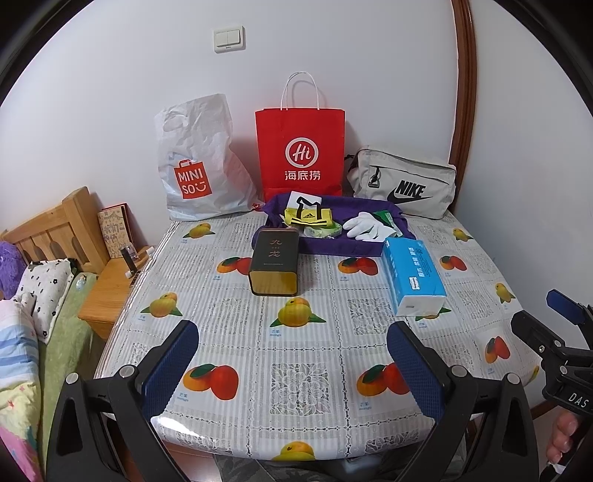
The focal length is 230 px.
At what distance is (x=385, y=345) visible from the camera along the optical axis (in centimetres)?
31.2

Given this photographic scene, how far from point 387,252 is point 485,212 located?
1.762 ft

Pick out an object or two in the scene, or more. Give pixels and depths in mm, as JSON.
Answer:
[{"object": "purple cloth tray", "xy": [370, 245], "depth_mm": 454}, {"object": "red paper bag", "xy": [302, 152], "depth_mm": 546}, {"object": "white Miniso bag", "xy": [196, 163], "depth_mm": 461}, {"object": "blue tissue pack", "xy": [413, 276], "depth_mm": 343}, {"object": "white glove", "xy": [365, 226], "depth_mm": 503}, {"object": "dark tin box", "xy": [275, 261], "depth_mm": 372}]

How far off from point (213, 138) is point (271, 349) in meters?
0.456

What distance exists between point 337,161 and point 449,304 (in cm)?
44.2

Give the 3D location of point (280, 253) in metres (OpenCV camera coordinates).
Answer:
(-0.021, -0.008, 0.386)

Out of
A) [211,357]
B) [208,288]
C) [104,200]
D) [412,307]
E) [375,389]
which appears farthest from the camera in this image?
[104,200]

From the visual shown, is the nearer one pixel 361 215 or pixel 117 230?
pixel 361 215

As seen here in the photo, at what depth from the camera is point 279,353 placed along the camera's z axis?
310 millimetres

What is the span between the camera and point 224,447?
20.0cm

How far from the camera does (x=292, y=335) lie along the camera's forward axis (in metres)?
0.333

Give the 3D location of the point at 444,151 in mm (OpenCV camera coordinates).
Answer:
(581, -406, 661)

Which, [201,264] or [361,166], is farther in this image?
[361,166]

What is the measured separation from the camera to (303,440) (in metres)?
0.212

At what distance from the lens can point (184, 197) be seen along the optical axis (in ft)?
1.736

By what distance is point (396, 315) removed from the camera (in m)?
0.351

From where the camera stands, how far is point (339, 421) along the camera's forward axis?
0.230 meters

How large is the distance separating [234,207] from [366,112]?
1.660 ft
